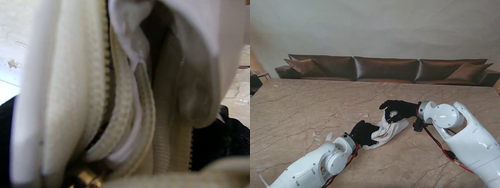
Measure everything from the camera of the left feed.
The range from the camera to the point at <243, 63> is 13 centimetres.
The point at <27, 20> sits 19 centimetres from the camera.
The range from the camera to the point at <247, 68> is 13 centimetres.
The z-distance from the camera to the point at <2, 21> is 21 centimetres.
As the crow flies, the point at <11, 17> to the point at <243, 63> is 21 centimetres.
